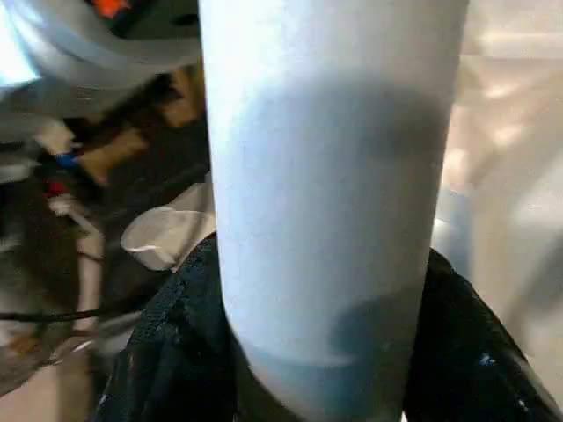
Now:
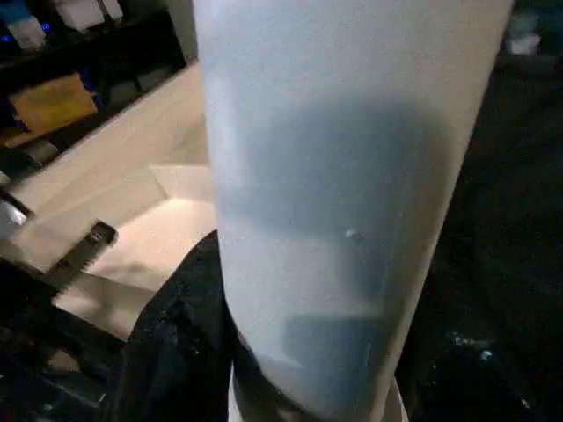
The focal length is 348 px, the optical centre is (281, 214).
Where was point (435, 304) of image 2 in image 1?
on the gripper
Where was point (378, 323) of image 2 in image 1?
on the gripper
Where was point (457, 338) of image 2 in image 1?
on the gripper
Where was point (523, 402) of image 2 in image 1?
on the gripper
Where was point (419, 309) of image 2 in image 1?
on the gripper
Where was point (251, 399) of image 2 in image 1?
on the gripper
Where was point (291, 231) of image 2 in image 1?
out of view
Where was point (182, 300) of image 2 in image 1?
on the gripper
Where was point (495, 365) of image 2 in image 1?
on the gripper
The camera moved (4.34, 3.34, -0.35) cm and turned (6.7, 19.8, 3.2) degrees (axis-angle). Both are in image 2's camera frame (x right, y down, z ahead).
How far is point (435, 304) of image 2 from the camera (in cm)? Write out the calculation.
In image 1: it moves with the camera, so can't triangulate
Depth by eye ≈ 6.6 cm
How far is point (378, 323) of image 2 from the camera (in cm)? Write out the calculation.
In image 1: it moves with the camera, so can't triangulate
Depth by eye ≈ 6.0 cm
